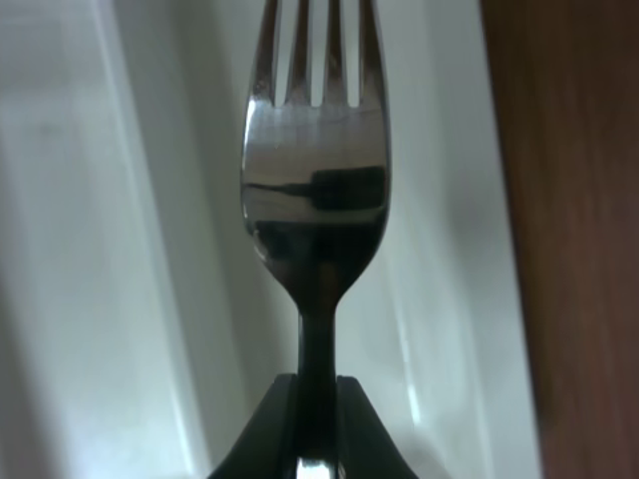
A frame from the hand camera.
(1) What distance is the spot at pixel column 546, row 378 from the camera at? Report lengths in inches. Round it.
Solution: ~8 in
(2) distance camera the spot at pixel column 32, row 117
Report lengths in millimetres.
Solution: ~171 mm
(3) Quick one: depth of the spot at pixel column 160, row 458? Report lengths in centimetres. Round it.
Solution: ~19 cm
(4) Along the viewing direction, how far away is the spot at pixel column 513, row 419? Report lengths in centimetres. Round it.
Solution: ~16 cm
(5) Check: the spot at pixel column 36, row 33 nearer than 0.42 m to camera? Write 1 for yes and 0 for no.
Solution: 1
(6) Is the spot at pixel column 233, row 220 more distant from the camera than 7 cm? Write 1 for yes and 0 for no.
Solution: 1
